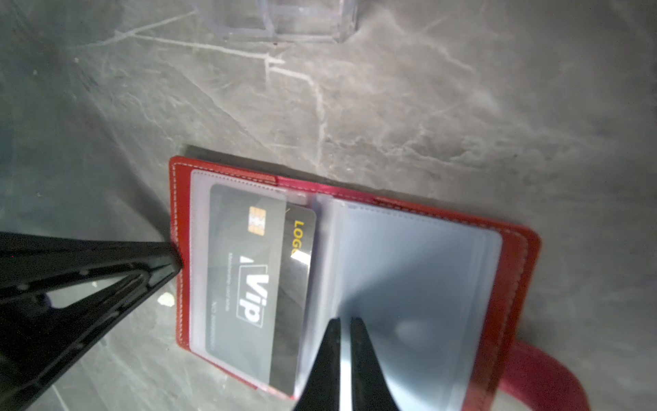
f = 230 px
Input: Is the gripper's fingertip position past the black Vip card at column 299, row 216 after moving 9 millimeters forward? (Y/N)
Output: N.
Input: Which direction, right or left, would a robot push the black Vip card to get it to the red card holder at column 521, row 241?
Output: right
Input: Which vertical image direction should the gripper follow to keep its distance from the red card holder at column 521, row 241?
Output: down
